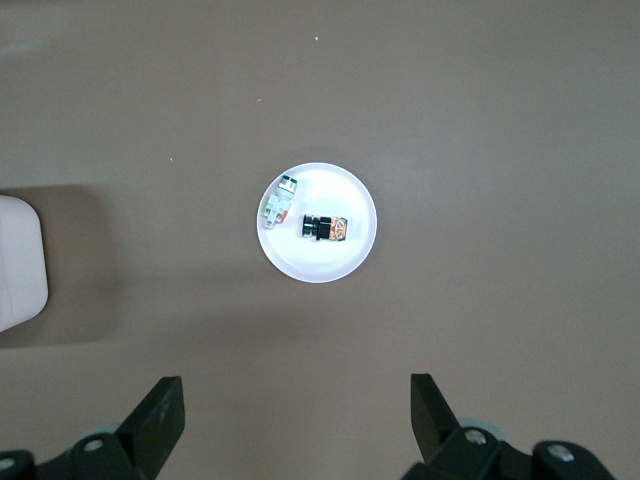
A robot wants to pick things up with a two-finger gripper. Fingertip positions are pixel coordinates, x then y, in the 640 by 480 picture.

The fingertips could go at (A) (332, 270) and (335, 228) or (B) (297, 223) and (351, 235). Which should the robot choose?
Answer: B

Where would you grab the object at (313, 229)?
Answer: [[324, 245], [326, 210]]

